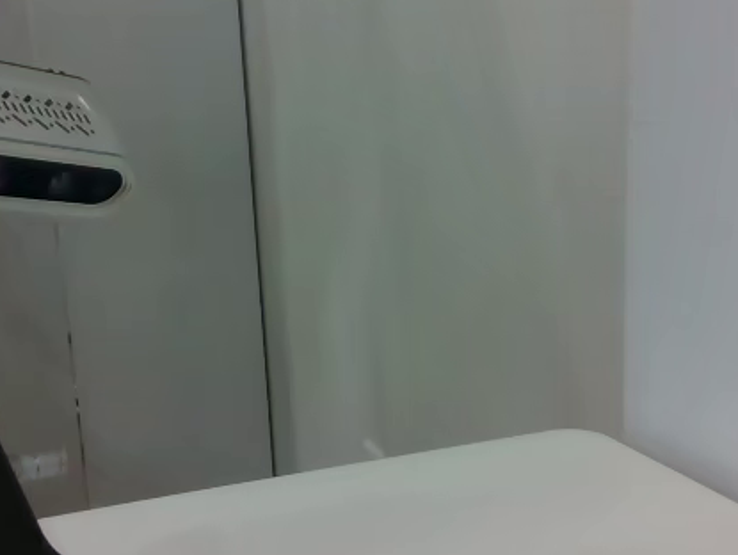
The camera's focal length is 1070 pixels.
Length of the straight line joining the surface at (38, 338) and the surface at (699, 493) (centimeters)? 129
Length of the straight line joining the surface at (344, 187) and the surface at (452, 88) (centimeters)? 31
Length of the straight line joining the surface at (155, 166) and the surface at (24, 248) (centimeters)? 24
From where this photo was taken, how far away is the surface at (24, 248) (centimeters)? 169
